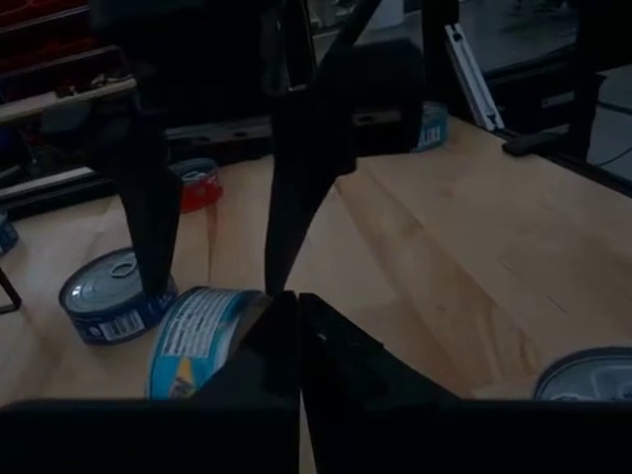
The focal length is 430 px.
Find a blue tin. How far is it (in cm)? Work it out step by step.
Pixel: (435, 119)
Opposite edges: (428, 149), (440, 104)
Apparent span = √((440 - 428)² + (149 - 104)²) = 47 px
Actual span ≈ 5.5 cm
Distance = focal length × actual span / apparent span = 430 × 5.5 / 47 = 50.3 cm
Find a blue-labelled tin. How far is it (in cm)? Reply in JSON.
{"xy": [112, 311], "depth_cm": 29.8}
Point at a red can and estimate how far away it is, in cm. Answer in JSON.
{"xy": [194, 170], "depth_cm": 49.7}
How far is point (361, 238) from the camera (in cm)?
35.7
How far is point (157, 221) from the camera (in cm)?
21.5
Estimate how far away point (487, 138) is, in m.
0.47
